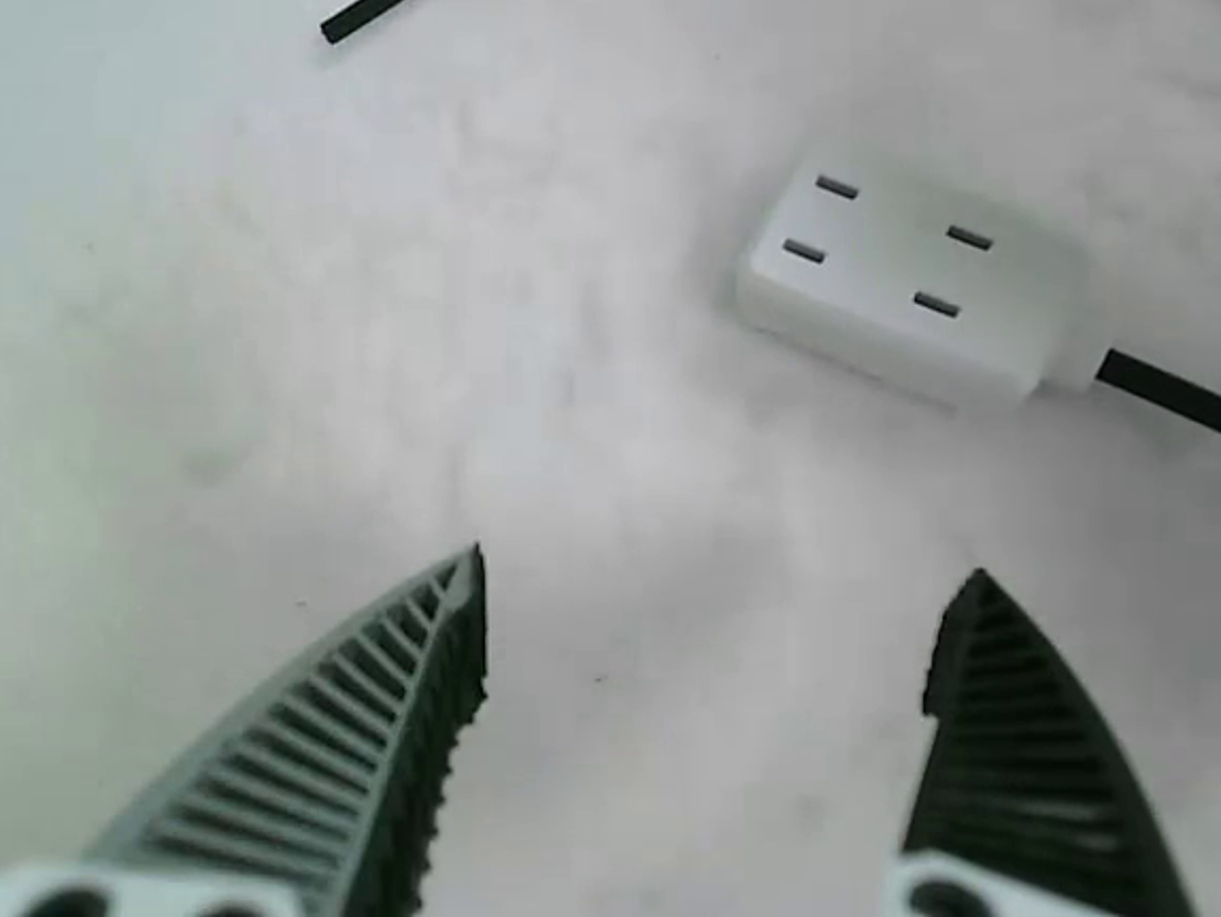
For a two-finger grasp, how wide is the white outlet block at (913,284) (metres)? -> 0.036 metres.
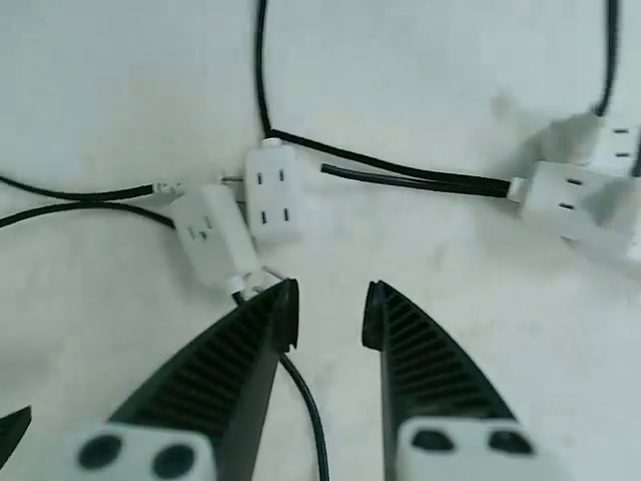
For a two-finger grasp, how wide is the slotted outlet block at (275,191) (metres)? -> 0.029 metres.
